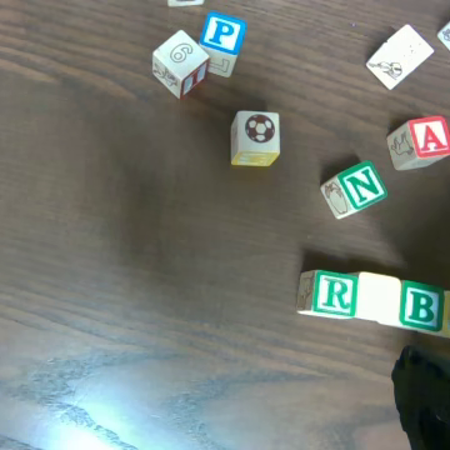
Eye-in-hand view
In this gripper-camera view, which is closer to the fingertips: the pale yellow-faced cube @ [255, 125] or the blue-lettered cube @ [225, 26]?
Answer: The pale yellow-faced cube
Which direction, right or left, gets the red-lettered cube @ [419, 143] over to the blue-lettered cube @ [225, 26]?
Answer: Left
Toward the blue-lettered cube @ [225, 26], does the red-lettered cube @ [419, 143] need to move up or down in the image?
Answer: Up
